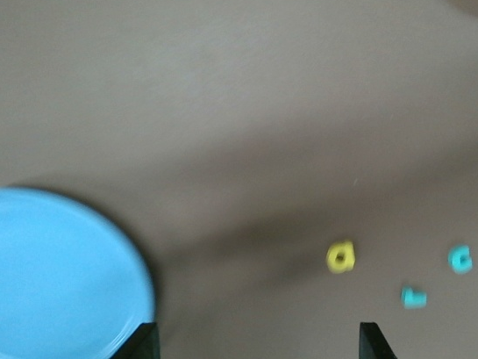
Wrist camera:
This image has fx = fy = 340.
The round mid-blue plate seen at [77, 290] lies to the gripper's left.
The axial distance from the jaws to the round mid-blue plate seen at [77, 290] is 128 mm.
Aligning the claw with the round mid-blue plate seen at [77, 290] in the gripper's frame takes 168 mm to the left and 27 mm down.
